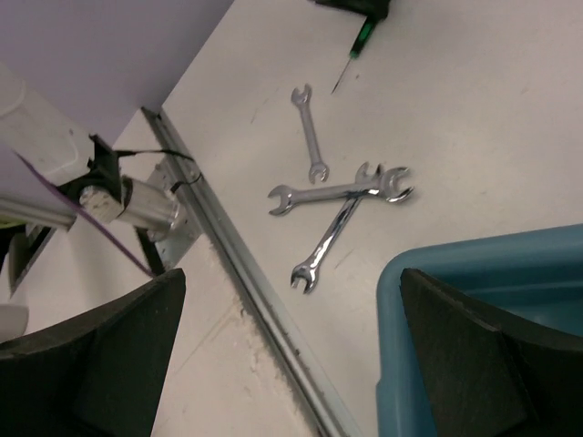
> If the picture were mirrored top-to-bottom, would the black-and-green screwdriver near (371, 22) then sit nearer the bottom edge than the long silver wrench near (306, 270)?
Yes.
> Sweeping a ruler's edge top-to-bottom across the picture, which object does it meet first, the black-and-green screwdriver near (371, 22) or the long silver wrench near (306, 270)?
The black-and-green screwdriver.
